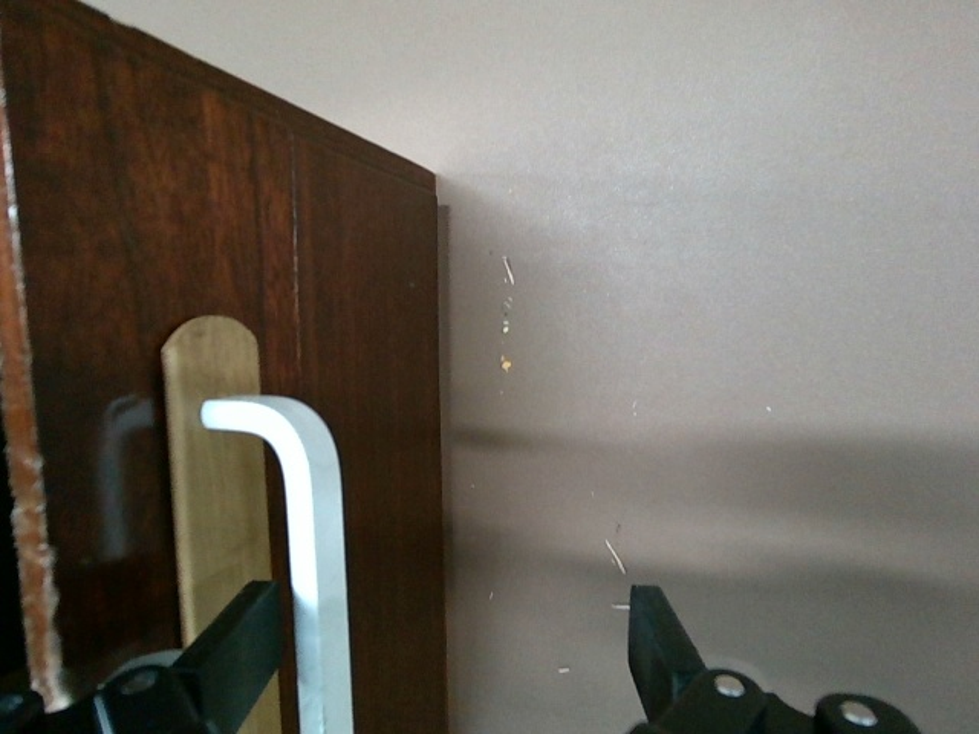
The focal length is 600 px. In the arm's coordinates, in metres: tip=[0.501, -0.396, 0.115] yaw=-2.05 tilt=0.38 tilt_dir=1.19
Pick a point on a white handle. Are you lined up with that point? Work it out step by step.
White handle: pixel (300, 439)
Spot straight below the gripper: (569, 473)
Gap right in the picture ≈ -0.024 m
Gap up in the picture ≈ 0.051 m
Picture right, in the arm's axes = (cos(yaw), sin(yaw)) = (cos(-2.05), sin(-2.05)) = (-0.461, -0.887)
Picture up, in the arm's axes = (-sin(yaw), cos(yaw)) = (0.887, -0.461)
Move = gap right × picture right + gap up × picture up = -0.024 × (-0.461, -0.887) + 0.051 × (0.887, -0.461) = (0.056, -0.002) m
Goal = tip + move = (0.501, -0.396) + (0.056, -0.002) = (0.557, -0.398) m
Distance to move = √(0.056² + (-0.002)²) = 0.056 m
Lined up (within 0.02 m)? 0.056 ≥ 0.02, so no
